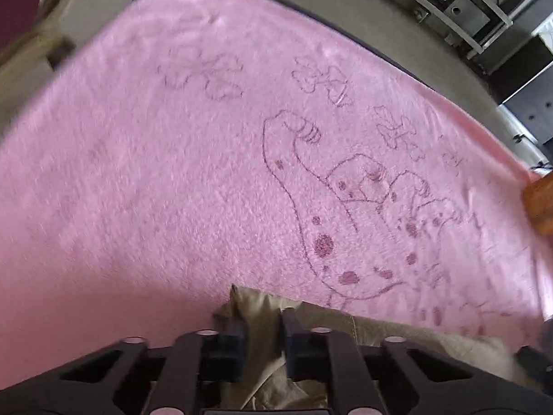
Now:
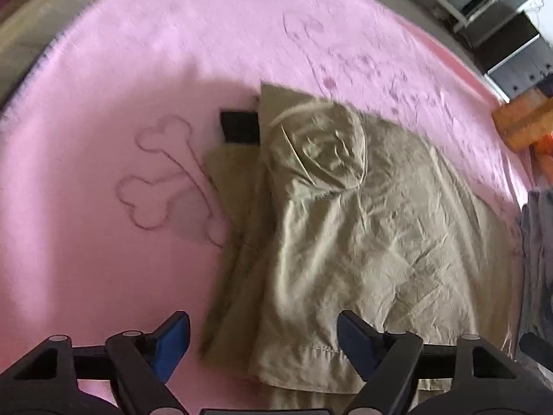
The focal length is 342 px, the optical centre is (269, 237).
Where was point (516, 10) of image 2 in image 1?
[531, 33]
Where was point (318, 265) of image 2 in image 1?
out of view
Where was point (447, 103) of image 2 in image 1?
[475, 209]
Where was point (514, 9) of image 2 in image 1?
[529, 32]
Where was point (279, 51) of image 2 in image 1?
[251, 203]
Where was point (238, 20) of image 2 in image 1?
[193, 153]
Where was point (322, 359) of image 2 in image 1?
out of view
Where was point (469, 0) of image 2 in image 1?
[483, 25]
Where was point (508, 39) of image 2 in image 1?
[523, 64]
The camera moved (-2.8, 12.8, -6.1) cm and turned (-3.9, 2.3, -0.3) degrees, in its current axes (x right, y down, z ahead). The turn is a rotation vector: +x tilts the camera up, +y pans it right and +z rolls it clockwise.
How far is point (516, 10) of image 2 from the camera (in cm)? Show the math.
Same point in image 1: (531, 33)
Lens distortion: too large to triangulate
Depth ≈ 139.2 cm
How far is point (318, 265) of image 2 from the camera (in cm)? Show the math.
Same point in image 1: out of view, so can't triangulate
Depth ≈ 16.1 cm
